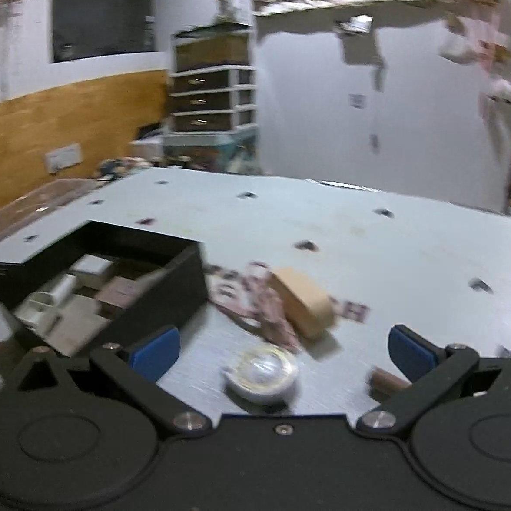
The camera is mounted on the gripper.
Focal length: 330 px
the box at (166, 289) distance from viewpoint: 11 inches
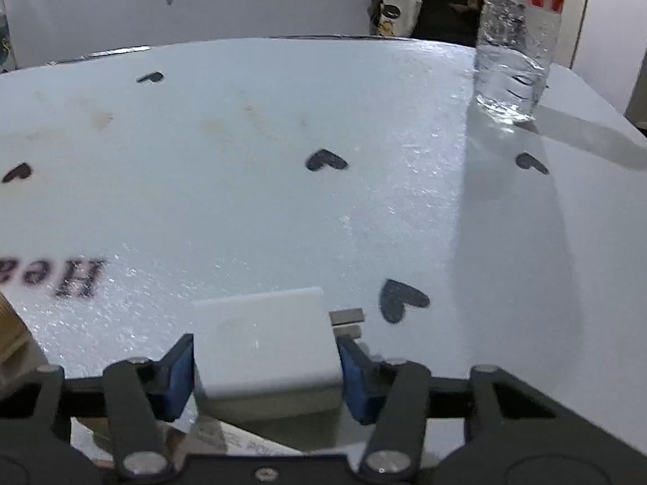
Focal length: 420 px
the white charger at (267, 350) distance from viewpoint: 5 inches
